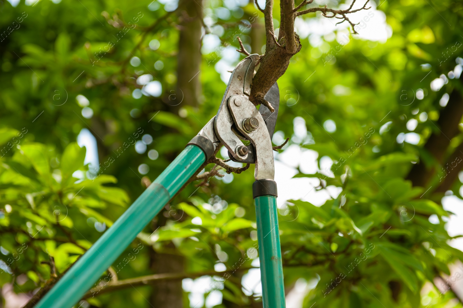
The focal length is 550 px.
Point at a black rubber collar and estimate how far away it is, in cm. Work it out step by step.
Position in the image: (203, 145)
Opposite edges: (193, 137), (213, 153)
Size in the image = √((213 - 193)² + (153 - 137)²) = 26 px
Physical size ≈ 3.2 cm
Distance = focal length · physical size / size in the image = 550 · 3.2 / 26 = 67.7 cm
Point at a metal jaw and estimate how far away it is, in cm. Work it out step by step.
Position in the image: (243, 122)
Opposite edges: (242, 60), (256, 179)
Size in the image = √((256 - 242)² + (179 - 60)²) = 120 px
Physical size ≈ 15.7 cm
Distance = focal length · physical size / size in the image = 550 · 15.7 / 120 = 72.0 cm
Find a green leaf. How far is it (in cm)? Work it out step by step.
Position in the image: (71, 162)
Opposite edges: (63, 186), (76, 142)
Size in the image = √((76 - 63)² + (186 - 142)²) = 46 px
Physical size ≈ 9.2 cm
Distance = focal length · physical size / size in the image = 550 · 9.2 / 46 = 110.0 cm
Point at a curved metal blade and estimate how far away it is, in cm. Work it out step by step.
Position in the image: (268, 120)
Opposite edges: (246, 162), (277, 84)
Size in the image = √((277 - 246)² + (162 - 84)²) = 84 px
Physical size ≈ 11.8 cm
Distance = focal length · physical size / size in the image = 550 · 11.8 / 84 = 77.3 cm
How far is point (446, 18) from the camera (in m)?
1.398
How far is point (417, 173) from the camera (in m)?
1.475
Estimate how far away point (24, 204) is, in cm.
112.2
